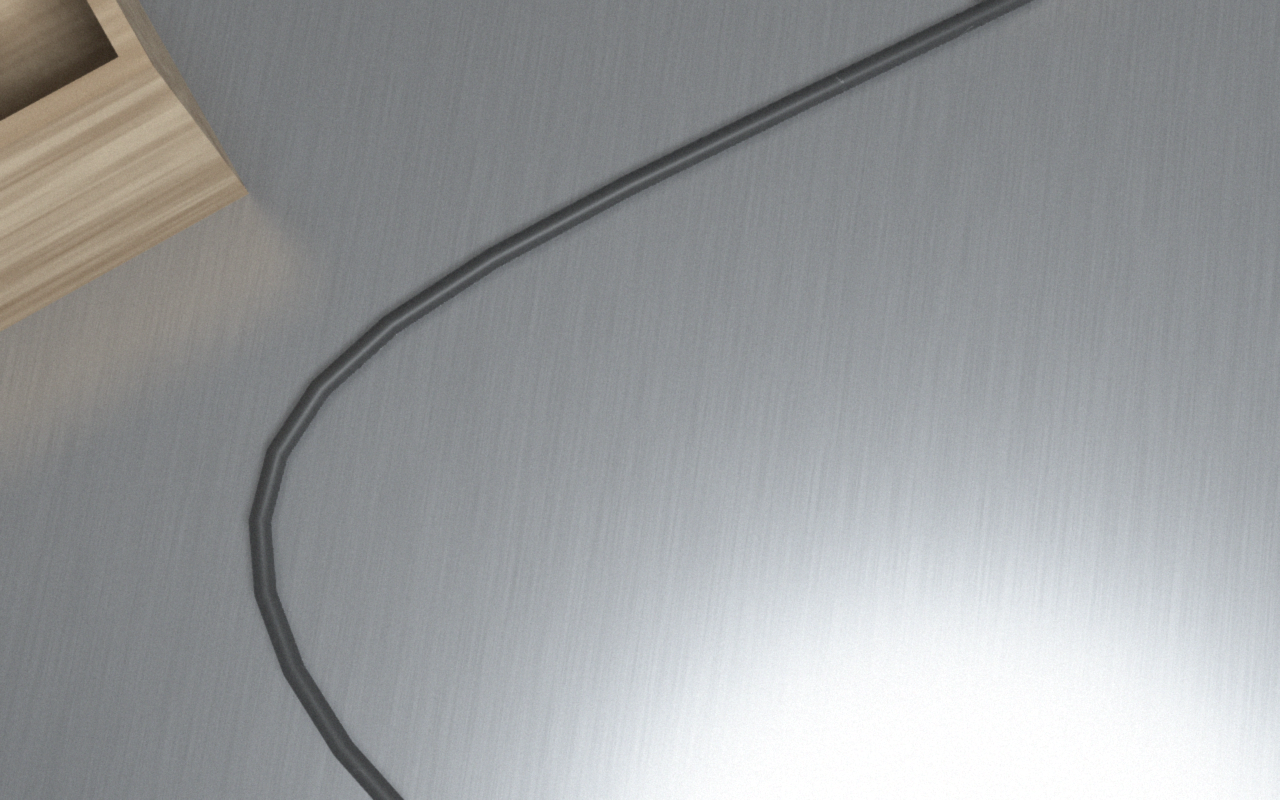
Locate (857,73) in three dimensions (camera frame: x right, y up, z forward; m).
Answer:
(0.055, 0.082, 0.441)

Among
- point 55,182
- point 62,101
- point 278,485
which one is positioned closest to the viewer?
point 62,101

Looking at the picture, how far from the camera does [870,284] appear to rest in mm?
436

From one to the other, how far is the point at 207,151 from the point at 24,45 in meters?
0.076

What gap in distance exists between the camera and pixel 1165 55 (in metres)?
0.447

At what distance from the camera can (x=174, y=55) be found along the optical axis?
447 millimetres

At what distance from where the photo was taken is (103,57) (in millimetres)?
444

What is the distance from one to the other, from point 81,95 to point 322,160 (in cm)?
9.5

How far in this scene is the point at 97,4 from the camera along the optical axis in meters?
0.357

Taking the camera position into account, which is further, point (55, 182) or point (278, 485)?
point (278, 485)

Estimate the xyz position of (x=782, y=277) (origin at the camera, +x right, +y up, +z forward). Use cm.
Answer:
(3.5, 3.0, 43.7)

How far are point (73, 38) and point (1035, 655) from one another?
28.4cm

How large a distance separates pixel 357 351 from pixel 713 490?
9.3 centimetres

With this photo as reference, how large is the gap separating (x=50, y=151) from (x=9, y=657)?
0.426 feet

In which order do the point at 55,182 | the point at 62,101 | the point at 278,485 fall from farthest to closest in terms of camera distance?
1. the point at 278,485
2. the point at 55,182
3. the point at 62,101

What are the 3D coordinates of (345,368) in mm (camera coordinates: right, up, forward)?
(-72, 8, 427)

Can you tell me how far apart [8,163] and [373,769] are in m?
0.159

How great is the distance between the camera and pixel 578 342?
43.4 centimetres

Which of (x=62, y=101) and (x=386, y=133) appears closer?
(x=62, y=101)

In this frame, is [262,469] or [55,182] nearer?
[55,182]

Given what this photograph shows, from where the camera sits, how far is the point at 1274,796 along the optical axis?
0.414m

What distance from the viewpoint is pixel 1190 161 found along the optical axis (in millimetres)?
442

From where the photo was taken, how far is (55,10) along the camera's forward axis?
446mm
